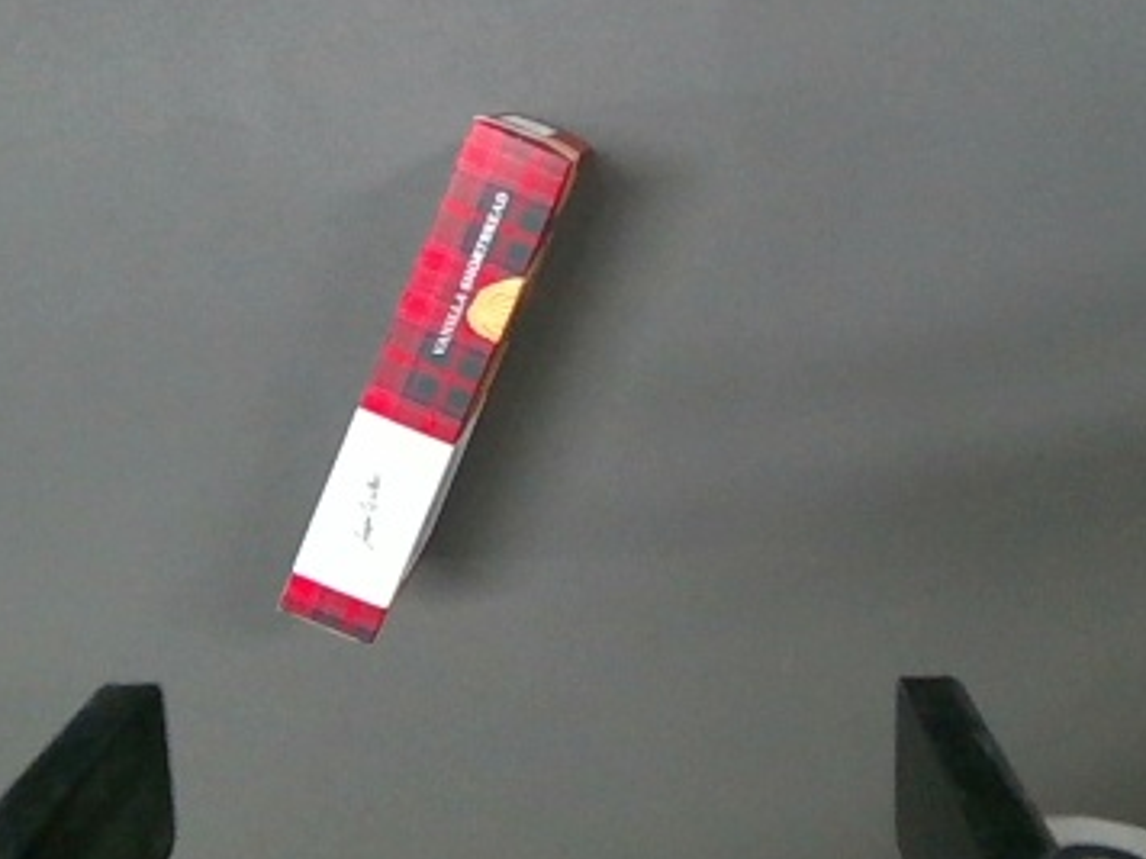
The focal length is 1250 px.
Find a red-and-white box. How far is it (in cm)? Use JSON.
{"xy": [436, 378], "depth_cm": 48.4}
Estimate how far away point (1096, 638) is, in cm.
58.6
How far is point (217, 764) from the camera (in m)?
0.606
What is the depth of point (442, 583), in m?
0.590
